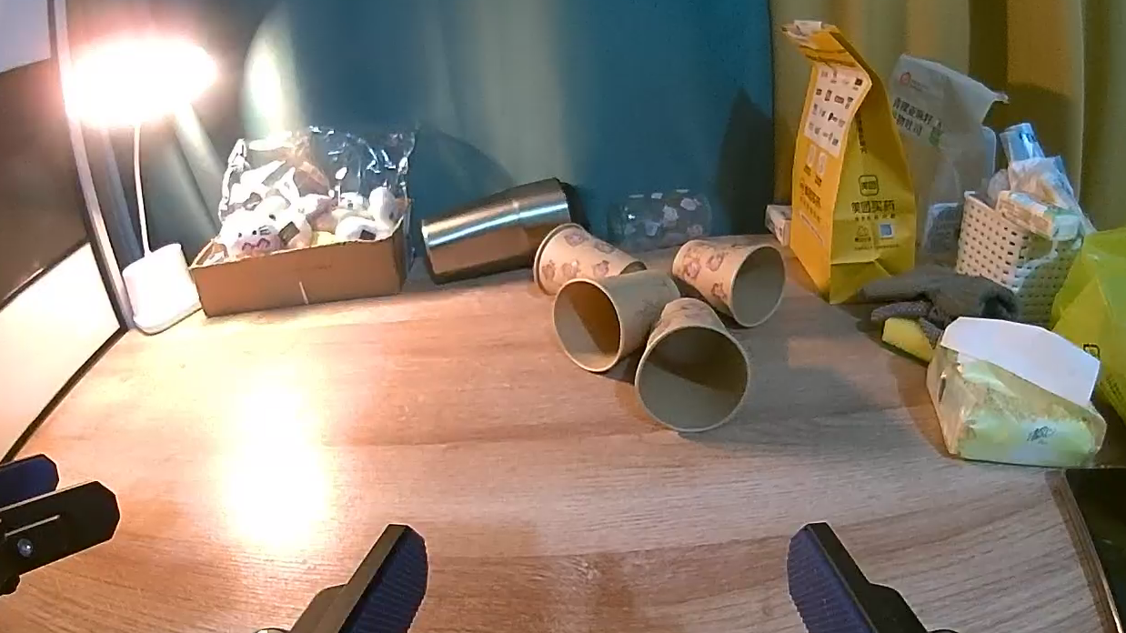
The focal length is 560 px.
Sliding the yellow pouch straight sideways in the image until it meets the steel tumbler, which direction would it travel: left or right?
left
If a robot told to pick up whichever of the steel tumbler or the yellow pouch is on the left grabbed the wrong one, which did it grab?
the yellow pouch
